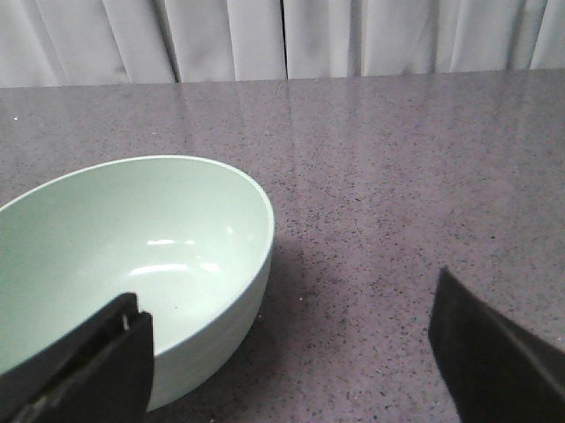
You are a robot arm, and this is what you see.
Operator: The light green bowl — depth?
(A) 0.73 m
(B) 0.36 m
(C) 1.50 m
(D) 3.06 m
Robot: B
